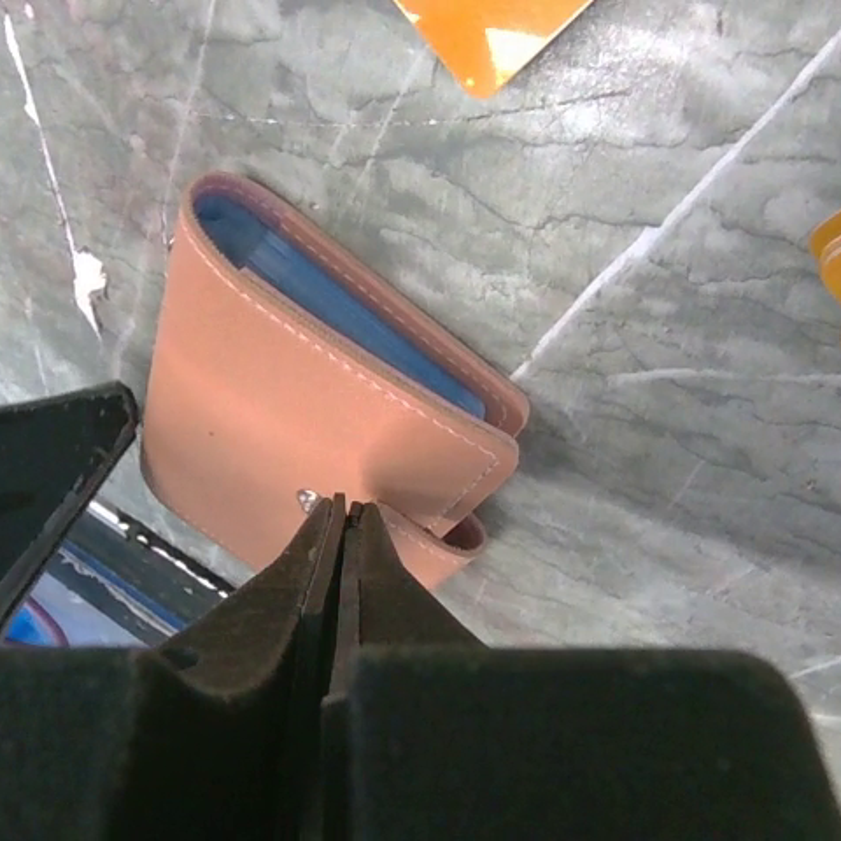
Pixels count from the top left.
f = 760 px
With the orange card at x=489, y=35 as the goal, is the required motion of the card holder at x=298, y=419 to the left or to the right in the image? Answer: right
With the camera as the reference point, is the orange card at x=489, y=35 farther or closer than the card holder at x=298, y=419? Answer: closer
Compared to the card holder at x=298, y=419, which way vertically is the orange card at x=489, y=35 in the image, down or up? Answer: up
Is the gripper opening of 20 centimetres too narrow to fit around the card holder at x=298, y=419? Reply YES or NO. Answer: NO
